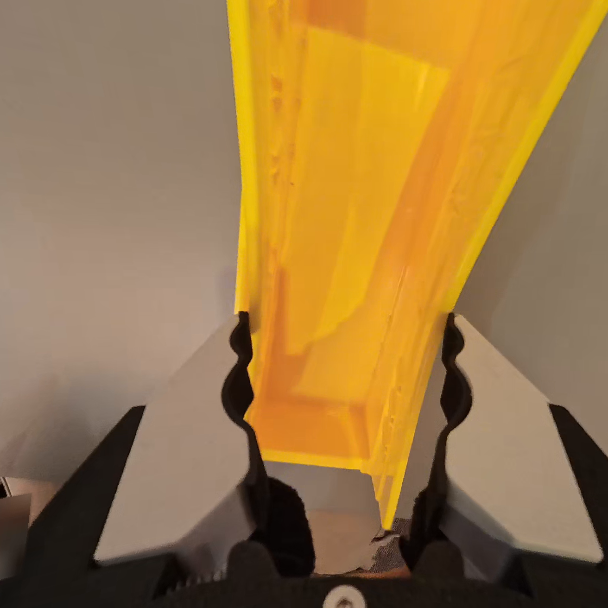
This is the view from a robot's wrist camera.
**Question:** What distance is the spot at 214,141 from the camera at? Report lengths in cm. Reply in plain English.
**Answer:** Somewhere near 33.1 cm.

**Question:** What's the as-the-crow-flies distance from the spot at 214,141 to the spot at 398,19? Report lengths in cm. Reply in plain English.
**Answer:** approx 16.6 cm

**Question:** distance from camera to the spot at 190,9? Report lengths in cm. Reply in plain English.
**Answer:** I'd estimate 30.9 cm.

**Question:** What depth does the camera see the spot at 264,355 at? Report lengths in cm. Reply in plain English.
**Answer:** 24.4 cm, roughly.

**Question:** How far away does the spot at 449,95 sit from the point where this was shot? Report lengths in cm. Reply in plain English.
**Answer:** Somewhere near 22.2 cm.

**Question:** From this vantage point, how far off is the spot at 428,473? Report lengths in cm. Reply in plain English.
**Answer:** Close to 40.5 cm.

